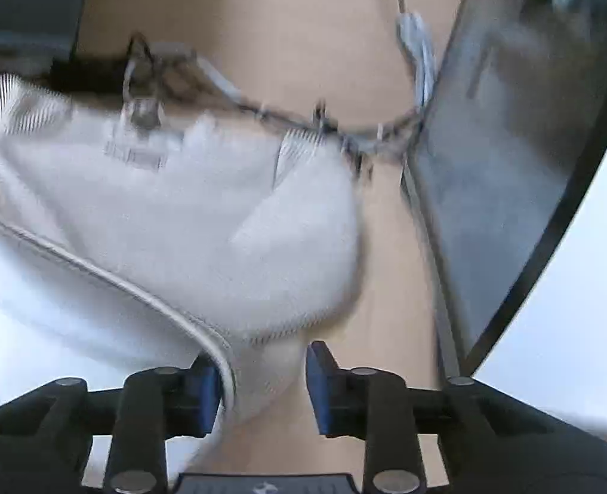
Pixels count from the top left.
ok so the surface at (314, 113) and the surface at (437, 122), which one is further away from the camera in this shot
Answer in a sentence.
That's the surface at (314, 113).
How far back from the lens is the surface at (474, 218)? Measure in cm. Answer in a sentence.
It's about 32.5 cm away.
Please estimate how far the surface at (578, 273) lies from the surface at (474, 218). Measure in cm. Tell me briefly.
Close to 11.9 cm.
in the picture how much farther away the surface at (394, 39) is than the surface at (578, 273)
Measure in cm. Answer in a sentence.
The surface at (394, 39) is 32.7 cm farther back.
The surface at (524, 68) — depth? Measure in cm. Tell me briefly.
Looks like 28.5 cm.
So how far away from us is the surface at (402, 86) in this picture? Measure in cm. Tell me briefly.
57.3 cm from the camera.
